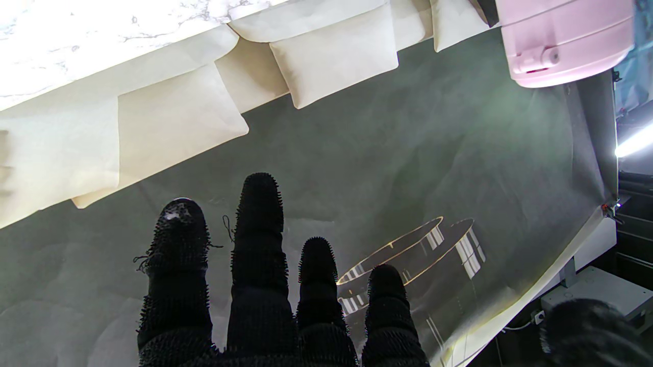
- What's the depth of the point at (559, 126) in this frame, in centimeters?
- That's 104.7 cm.
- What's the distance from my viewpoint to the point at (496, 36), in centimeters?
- The point at (496, 36) sits about 82.2 cm away.
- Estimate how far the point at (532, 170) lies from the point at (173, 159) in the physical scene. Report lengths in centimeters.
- It's about 115.1 cm.
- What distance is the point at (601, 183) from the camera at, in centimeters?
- Roughly 124.9 cm.
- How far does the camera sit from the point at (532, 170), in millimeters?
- Maybe 999 mm.
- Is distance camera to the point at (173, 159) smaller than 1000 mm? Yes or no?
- Yes
